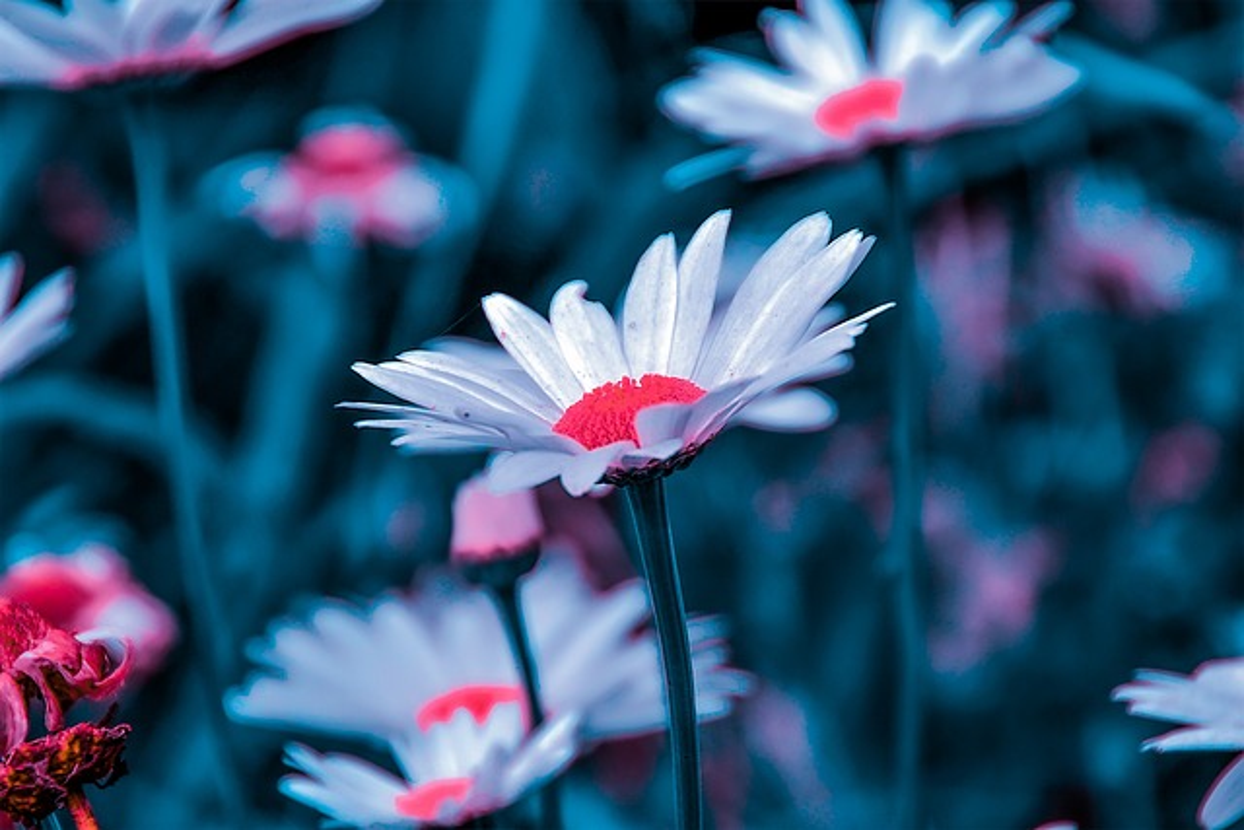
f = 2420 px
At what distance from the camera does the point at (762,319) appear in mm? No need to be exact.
236
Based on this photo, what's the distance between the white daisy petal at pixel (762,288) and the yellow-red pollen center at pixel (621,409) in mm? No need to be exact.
18
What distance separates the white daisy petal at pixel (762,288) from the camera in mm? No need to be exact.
239
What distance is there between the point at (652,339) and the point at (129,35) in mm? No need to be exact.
96
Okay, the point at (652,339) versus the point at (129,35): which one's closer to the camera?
point at (652,339)
